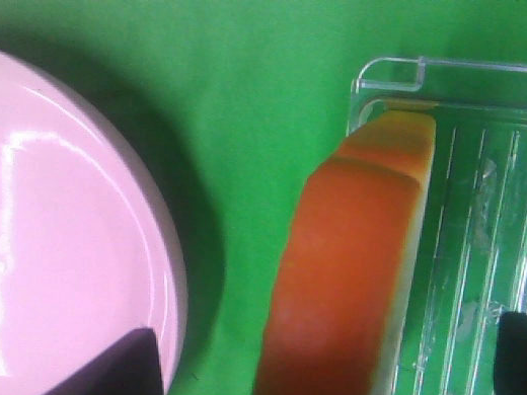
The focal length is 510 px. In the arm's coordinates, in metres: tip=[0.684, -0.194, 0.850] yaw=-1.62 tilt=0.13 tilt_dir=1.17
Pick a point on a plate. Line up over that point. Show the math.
Plate: pixel (89, 270)
Spot straight below the gripper: (319, 357)
Gap right in the image ≈ -0.116 m
Gap up in the image ≈ -0.027 m, ignoring height (the point only appears above the landing spot because of the viewpoint)
Image right, in the arm's axes = (cos(yaw), sin(yaw)) = (cos(-1.62), sin(-1.62)) = (-0.049, -0.999)
Image up, in the arm's axes = (-sin(yaw), cos(yaw)) = (0.999, -0.049)
Move = gap right × image right + gap up × image up = -0.116 × (-0.049, -0.999) + (-0.027) × (0.999, -0.049) = (-0.021, 0.117) m
Target = tip + move = (0.684, -0.194) + (-0.021, 0.117) = (0.663, -0.077) m
Distance to move = √((-0.021)² + 0.117²) = 0.119 m
Lined up before moving (within 0.02 m)? 0.119 ≥ 0.02, so no
